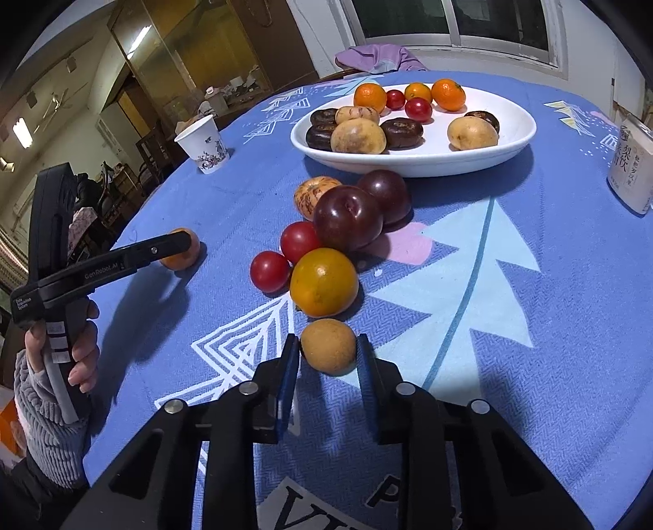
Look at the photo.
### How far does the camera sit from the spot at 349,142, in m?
0.175

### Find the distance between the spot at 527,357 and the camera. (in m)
0.095

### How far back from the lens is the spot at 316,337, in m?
0.113

